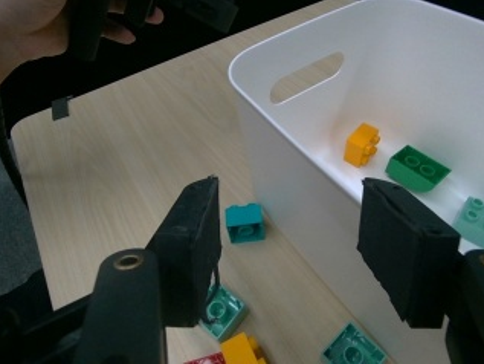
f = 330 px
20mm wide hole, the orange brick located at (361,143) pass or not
No

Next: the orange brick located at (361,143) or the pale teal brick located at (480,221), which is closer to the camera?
Looking at the orange brick located at (361,143) and the pale teal brick located at (480,221), the camera sits closer to the pale teal brick.

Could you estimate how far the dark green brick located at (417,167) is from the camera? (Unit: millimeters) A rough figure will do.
The estimated depth of the dark green brick located at (417,167) from the camera is 316mm.

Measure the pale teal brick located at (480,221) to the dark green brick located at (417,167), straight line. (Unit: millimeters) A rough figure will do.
The Euclidean distance from the pale teal brick located at (480,221) to the dark green brick located at (417,167) measures 71mm.

